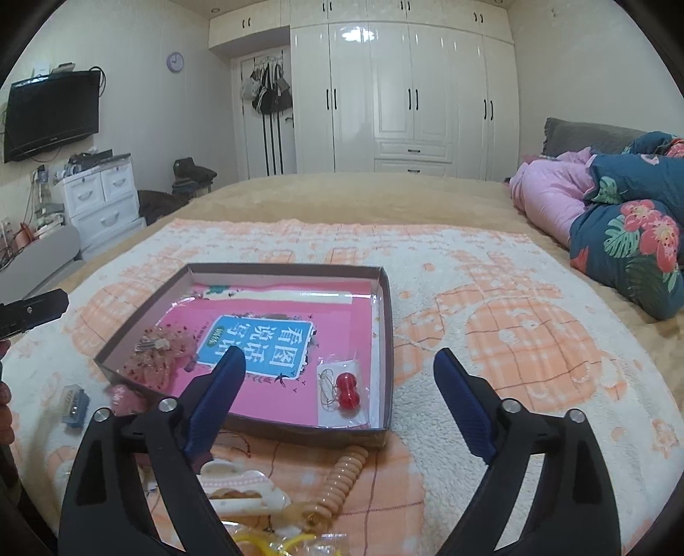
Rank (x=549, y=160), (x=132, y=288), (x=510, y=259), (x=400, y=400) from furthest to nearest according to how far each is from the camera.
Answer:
(x=549, y=160) > (x=510, y=259) > (x=132, y=288) > (x=400, y=400)

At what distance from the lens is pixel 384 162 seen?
2401 mm

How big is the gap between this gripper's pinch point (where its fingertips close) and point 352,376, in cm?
8.8

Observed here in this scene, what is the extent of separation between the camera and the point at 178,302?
1.099ft

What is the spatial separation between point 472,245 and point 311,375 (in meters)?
0.425

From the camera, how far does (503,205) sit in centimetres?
88.1

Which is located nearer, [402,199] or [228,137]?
[402,199]

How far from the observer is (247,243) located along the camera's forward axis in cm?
51.7

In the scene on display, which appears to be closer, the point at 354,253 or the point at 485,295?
the point at 485,295

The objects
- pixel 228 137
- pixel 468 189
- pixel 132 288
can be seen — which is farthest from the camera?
pixel 228 137

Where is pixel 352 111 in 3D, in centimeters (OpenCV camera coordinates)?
(13.0, -166.1, 218.3)

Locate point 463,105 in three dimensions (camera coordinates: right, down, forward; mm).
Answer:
(1223, -1738, 1954)

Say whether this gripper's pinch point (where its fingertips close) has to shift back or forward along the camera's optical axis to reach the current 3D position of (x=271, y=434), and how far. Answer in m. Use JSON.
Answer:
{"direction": "forward", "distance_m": 0.037}

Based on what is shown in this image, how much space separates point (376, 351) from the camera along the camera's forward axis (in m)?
0.259

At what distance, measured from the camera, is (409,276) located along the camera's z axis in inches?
14.69

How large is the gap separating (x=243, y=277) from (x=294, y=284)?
79 mm

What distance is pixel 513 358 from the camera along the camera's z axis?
22.4 cm

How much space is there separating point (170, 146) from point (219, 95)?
1122 mm

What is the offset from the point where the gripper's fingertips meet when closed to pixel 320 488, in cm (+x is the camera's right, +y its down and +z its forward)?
(-1.3, 9.9, 0.3)

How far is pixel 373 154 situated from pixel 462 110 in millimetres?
1051

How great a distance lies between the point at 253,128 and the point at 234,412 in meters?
3.487

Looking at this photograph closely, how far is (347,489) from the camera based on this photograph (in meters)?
0.131

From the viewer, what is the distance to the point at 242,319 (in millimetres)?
303

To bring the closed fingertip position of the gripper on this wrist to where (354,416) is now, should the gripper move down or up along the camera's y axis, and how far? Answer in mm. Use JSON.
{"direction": "down", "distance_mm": 69}

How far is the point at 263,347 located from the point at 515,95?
314.0cm

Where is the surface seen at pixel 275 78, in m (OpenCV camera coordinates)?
(-0.783, -2.457, 2.411)

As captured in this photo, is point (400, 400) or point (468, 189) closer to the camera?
point (400, 400)
